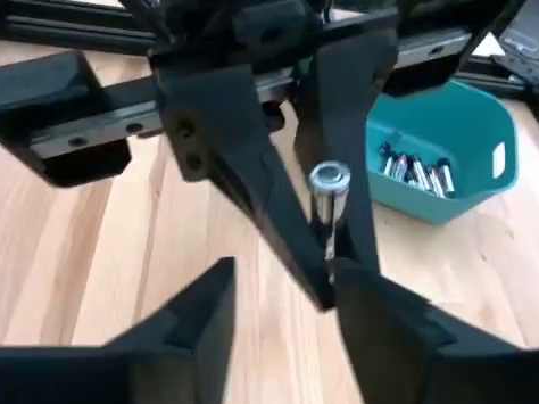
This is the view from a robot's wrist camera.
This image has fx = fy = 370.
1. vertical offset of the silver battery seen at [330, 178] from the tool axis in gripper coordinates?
up 26 mm
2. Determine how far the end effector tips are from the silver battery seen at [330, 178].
30 mm
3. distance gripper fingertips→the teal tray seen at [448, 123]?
387 mm
